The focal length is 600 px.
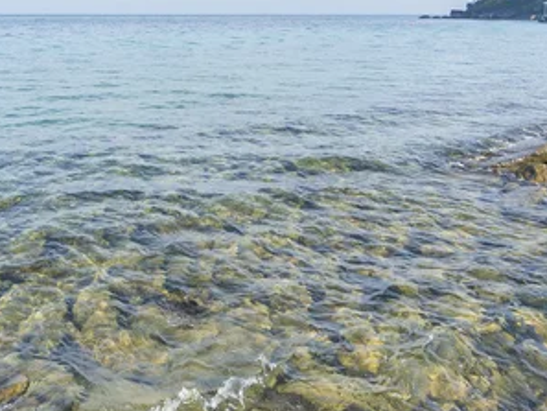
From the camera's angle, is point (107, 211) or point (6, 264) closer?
point (6, 264)

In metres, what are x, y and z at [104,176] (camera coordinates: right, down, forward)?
(-3.83, -0.66, 13.20)

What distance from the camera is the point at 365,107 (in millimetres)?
23751

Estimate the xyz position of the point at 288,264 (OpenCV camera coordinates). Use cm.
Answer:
(19, 85, 911)

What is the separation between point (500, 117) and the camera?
23553mm

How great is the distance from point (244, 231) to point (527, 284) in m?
4.28

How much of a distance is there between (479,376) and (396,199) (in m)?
6.14

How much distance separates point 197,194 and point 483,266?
545 cm

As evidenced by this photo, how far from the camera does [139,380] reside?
6.20 m

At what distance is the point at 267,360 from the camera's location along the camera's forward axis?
6.65 m

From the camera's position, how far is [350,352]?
6.89m

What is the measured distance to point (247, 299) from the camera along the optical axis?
7.95m

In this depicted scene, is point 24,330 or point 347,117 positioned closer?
point 24,330

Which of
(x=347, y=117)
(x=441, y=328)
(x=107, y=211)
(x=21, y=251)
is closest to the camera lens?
(x=441, y=328)

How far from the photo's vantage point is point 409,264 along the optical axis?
366 inches

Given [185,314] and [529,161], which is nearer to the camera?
[185,314]

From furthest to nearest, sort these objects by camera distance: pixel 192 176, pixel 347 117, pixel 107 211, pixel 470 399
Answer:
pixel 347 117 > pixel 192 176 > pixel 107 211 > pixel 470 399

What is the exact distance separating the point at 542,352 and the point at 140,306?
15.2 ft

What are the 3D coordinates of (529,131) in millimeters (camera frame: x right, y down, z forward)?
(8480, -2539, 21103)

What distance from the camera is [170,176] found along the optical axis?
526 inches

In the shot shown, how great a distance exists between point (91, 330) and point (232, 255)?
2.82 meters

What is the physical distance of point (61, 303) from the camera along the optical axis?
7.60m

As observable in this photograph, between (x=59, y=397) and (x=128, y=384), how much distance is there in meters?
0.67
